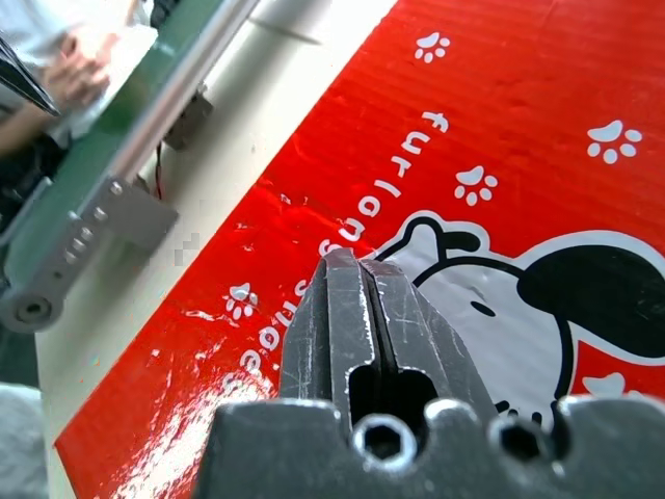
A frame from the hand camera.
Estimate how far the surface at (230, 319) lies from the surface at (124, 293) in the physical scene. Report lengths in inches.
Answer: 9.3 inches.
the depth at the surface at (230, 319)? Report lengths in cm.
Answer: 13.6 centimetres.
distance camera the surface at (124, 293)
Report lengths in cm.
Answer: 32.9 centimetres.
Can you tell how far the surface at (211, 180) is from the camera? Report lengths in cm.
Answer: 33.2 centimetres.
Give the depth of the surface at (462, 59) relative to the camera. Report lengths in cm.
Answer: 12.9 centimetres.
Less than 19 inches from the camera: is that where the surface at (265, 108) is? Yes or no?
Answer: Yes.
